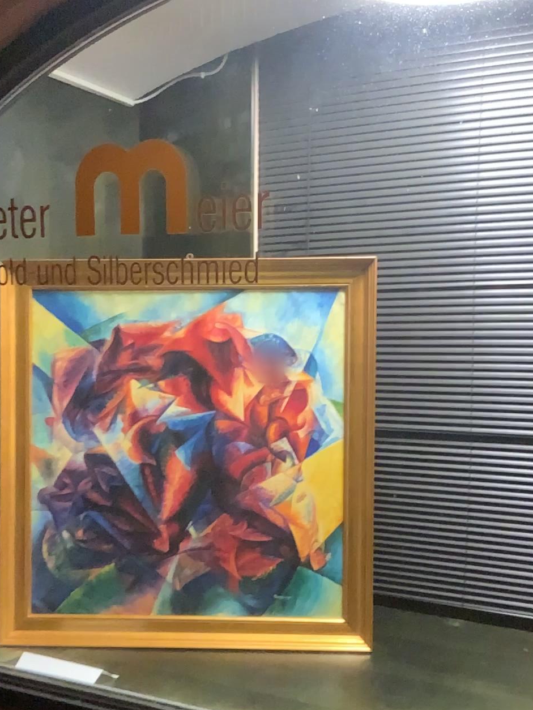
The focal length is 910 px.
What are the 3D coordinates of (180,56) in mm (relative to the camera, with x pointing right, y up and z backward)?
(-223, 772, -2402)

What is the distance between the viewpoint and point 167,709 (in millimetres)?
1682

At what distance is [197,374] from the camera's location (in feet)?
7.07

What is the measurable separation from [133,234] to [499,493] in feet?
3.84

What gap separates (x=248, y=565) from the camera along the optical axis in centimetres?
211

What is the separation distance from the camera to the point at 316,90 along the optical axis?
2.35 meters

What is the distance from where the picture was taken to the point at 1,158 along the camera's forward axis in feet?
7.15

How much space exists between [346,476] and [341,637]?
18.5 inches

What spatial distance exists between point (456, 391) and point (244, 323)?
1.78ft

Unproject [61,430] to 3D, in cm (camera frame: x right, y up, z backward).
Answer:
(-49, -18, -215)

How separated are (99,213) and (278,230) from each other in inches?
18.1

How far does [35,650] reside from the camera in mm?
2008

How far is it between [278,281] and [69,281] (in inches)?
22.0

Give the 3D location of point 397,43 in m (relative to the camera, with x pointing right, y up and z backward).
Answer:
(0.30, 0.71, -2.14)

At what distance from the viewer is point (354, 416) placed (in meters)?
1.55

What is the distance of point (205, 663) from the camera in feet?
6.23

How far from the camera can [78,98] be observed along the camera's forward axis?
93.9 inches

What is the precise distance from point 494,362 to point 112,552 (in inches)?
44.7
